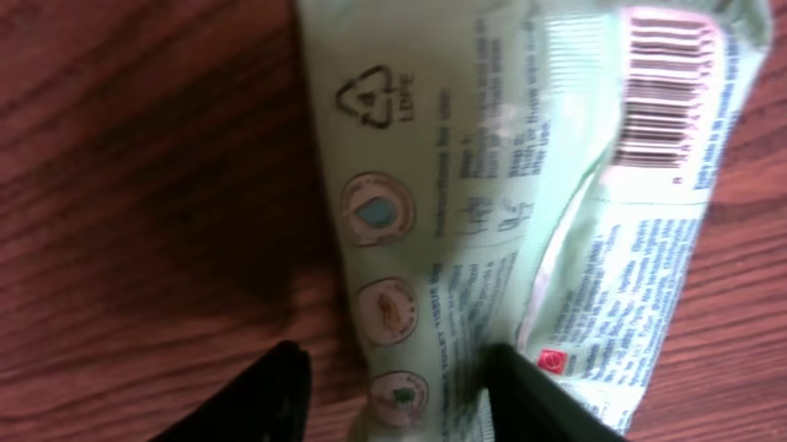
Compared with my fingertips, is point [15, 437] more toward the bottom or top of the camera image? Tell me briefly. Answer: Point [15, 437] is closer to the bottom edge than the fingertips.
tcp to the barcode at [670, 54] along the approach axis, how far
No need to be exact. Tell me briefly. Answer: Something like 6mm.
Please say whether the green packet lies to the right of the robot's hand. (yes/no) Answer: yes
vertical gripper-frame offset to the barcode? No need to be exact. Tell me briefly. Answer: That's 68mm up, gripper frame.
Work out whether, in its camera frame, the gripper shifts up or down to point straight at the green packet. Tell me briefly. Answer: Move the hand up.
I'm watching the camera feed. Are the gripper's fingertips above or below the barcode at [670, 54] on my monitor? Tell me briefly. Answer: In the picture, the gripper's fingertips are below the barcode at [670, 54].
